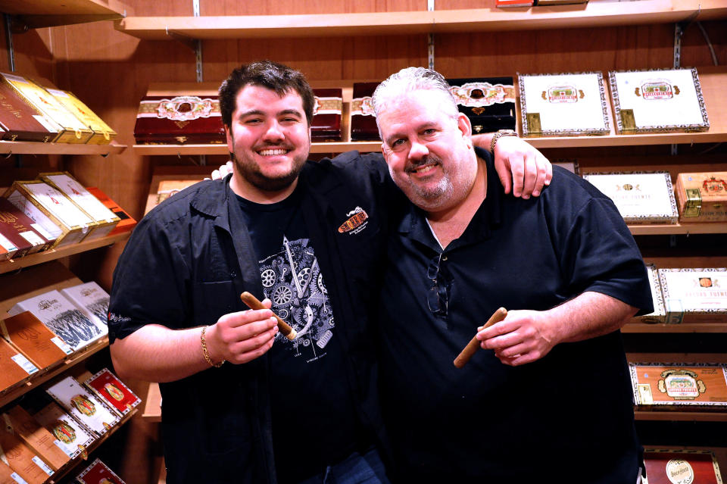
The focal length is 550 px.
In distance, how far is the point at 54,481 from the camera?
225cm

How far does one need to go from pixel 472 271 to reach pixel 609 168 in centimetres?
172

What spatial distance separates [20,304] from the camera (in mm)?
2441

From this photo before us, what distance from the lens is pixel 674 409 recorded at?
2.75 m

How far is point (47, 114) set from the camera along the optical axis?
2.46 metres

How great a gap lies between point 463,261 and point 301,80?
0.76m

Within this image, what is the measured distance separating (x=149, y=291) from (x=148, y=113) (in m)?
1.71

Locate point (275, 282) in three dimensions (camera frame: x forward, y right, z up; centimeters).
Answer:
(163, -26, -12)

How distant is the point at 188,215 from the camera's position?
161cm

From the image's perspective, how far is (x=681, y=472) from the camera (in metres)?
2.85

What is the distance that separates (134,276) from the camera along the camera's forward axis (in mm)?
1510

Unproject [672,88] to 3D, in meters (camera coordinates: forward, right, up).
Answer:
(2.79, 1.57, 0.78)

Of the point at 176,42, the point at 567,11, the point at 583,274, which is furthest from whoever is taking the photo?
the point at 176,42

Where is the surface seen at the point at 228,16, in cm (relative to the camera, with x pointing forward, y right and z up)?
(305, -75, 125)

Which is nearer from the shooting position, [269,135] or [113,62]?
[269,135]

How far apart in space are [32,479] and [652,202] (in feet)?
9.88

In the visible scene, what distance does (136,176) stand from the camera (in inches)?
130

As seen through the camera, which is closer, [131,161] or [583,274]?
[583,274]

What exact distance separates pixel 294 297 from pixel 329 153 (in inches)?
66.3

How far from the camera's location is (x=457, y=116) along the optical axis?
5.57 feet

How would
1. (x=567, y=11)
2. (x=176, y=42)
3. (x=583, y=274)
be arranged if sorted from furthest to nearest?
(x=176, y=42)
(x=567, y=11)
(x=583, y=274)

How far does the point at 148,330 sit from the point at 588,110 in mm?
2334
